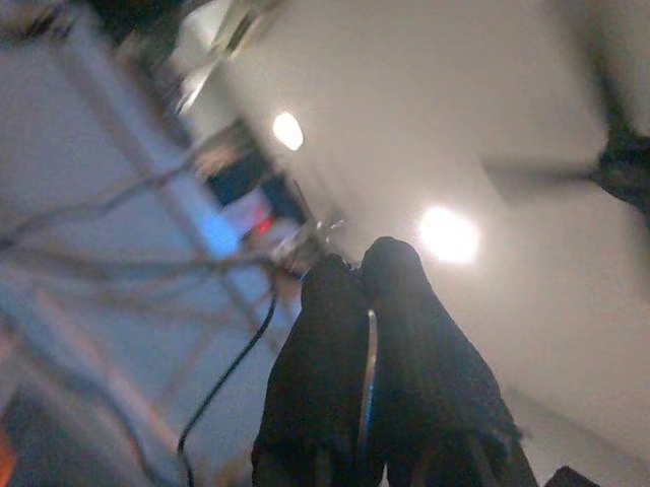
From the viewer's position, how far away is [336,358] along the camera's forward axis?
6.3cm

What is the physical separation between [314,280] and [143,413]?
1.580 ft

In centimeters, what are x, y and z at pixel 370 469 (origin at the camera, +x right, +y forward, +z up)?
(0.6, 6.0, -3.3)

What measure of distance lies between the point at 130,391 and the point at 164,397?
0.04 metres

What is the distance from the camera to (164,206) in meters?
0.44

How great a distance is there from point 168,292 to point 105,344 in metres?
0.09

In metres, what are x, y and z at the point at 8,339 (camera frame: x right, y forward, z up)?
(-0.304, 0.391, -0.090)

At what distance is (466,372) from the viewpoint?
0.06 m

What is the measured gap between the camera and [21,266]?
1.335ft

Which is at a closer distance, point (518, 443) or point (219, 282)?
point (518, 443)

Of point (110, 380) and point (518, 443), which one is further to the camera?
point (110, 380)

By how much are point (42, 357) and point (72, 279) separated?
83mm

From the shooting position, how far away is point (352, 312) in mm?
72

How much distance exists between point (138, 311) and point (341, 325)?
1.480 ft

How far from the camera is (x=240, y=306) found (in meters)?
0.50

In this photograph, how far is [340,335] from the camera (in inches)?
2.63

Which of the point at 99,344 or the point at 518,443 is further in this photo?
the point at 99,344

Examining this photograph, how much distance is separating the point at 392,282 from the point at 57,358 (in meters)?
0.47

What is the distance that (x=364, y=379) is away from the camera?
0.06 metres

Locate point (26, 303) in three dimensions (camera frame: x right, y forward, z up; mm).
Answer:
(-302, 411, -59)

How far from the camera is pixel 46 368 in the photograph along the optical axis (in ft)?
1.36
